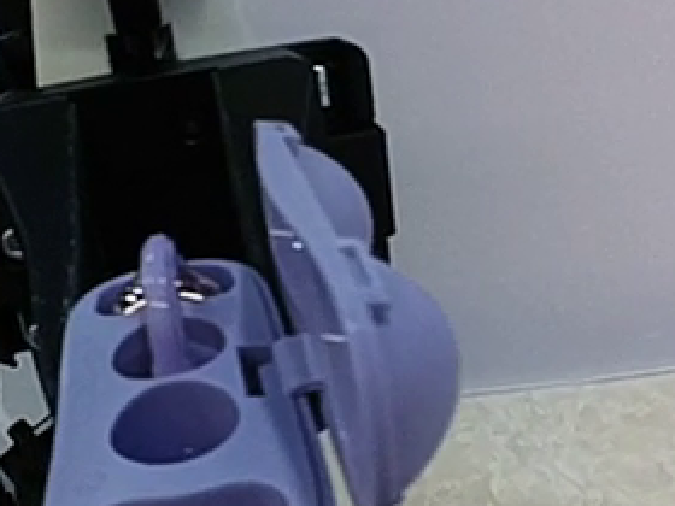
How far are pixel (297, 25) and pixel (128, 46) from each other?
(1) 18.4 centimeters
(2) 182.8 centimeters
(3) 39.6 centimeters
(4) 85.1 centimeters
(3)

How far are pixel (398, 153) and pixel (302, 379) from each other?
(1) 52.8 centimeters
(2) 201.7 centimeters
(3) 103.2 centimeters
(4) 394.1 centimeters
(1)

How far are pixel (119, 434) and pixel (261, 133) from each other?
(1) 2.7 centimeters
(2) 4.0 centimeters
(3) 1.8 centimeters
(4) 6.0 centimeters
(2)

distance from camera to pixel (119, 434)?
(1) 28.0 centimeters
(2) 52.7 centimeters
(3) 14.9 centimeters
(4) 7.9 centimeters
(4)

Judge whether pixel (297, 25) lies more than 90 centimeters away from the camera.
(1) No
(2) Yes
(1)

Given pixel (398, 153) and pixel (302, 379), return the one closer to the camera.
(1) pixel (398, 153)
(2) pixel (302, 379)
(2)

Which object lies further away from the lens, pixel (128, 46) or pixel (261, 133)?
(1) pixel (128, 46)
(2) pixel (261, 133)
(1)

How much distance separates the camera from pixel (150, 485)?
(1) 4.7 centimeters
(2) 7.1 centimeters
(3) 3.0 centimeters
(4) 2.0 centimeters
(2)

